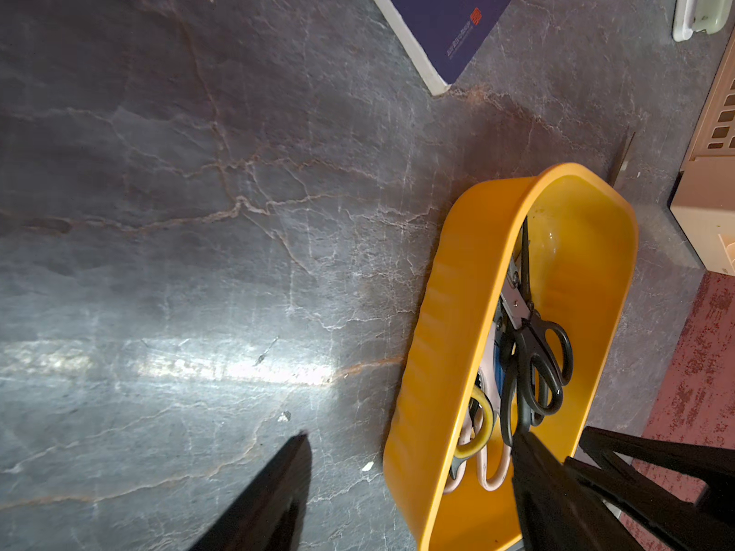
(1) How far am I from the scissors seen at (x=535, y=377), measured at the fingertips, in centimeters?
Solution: 18.2 cm
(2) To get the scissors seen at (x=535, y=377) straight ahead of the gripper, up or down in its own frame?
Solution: down
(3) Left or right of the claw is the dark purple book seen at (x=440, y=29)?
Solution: right
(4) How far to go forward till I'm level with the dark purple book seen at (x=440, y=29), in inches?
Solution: 5.1 in
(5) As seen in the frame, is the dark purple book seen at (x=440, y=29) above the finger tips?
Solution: yes
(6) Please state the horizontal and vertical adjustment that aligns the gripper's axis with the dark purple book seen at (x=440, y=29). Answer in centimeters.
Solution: right 1.5 cm, up 12.0 cm
